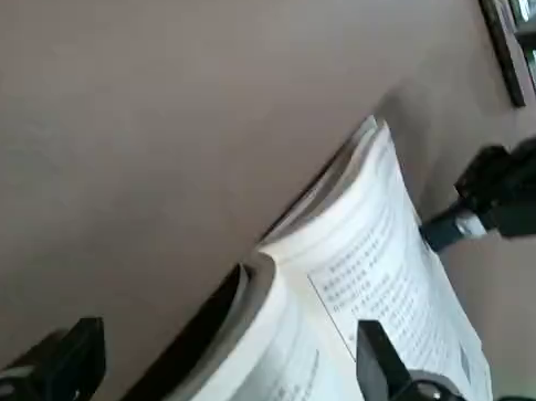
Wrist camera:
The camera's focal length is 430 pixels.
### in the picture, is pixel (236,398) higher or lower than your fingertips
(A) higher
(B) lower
(B) lower

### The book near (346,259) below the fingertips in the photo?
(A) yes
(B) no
(B) no

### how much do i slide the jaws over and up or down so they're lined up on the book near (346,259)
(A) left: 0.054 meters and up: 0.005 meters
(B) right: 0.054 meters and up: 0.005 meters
(B) right: 0.054 meters and up: 0.005 meters

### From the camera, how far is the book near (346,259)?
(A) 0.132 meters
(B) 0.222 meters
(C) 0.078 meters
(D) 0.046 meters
(B) 0.222 meters

